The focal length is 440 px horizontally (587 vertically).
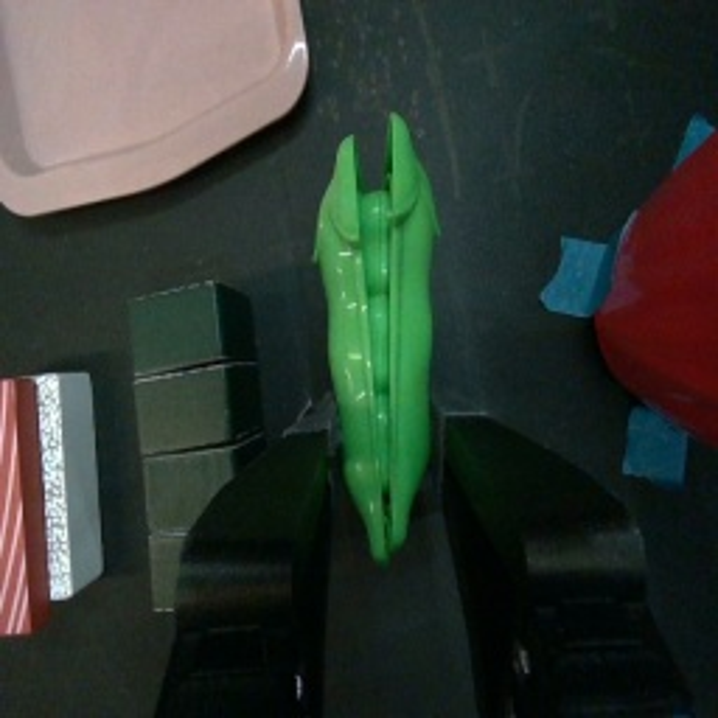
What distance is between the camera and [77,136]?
20.8 cm

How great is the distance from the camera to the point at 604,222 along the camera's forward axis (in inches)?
7.34

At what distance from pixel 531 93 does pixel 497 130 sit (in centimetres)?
1.9

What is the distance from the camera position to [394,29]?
7.74 inches

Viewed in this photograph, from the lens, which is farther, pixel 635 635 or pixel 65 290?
pixel 65 290

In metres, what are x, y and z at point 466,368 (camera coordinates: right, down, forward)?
(0.046, 0.004, 0.191)

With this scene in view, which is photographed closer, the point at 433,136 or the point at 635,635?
the point at 635,635

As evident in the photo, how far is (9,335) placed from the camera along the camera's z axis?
0.21 metres

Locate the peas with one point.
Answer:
[380,295]

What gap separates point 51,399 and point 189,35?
0.14 metres

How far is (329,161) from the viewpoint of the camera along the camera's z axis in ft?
0.65

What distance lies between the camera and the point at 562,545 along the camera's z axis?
0.07 m

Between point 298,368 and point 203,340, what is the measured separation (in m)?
0.05

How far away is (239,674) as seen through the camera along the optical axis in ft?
0.22

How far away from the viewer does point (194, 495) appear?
0.525ft

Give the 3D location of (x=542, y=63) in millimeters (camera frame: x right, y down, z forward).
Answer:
(80, -97, 192)

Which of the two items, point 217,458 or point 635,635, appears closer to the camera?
point 635,635

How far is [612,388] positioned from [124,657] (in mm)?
233
